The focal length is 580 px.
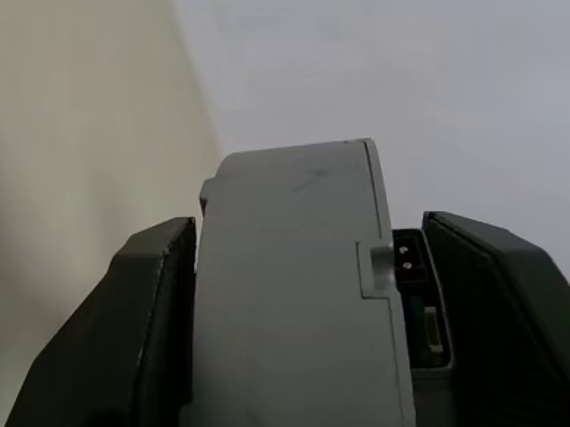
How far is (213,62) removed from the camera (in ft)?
1.998

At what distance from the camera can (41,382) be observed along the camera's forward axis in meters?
0.062

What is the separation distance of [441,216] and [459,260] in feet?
0.044

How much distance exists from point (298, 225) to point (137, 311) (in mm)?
28

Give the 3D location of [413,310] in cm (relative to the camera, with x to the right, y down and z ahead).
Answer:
(1.9, 1.4, 8.7)

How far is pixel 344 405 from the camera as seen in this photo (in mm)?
68

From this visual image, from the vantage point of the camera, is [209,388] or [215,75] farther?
[215,75]

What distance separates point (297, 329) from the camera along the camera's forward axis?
0.073m

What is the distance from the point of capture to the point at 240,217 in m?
0.087

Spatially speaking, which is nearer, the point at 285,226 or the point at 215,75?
the point at 285,226

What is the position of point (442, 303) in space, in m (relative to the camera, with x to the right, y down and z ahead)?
(0.023, 0.013, 0.087)

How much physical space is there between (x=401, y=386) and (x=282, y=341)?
15mm

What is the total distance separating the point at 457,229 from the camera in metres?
0.087

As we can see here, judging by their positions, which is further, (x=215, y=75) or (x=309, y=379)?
(x=215, y=75)

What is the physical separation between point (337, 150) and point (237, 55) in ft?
1.755

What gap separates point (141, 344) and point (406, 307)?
0.137 feet

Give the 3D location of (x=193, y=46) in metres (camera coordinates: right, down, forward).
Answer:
(-0.096, -0.175, 0.591)

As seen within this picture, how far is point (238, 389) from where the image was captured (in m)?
0.070

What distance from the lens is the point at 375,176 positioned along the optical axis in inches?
3.62

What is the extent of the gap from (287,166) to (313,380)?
39mm

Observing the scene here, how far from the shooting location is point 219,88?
0.632 m
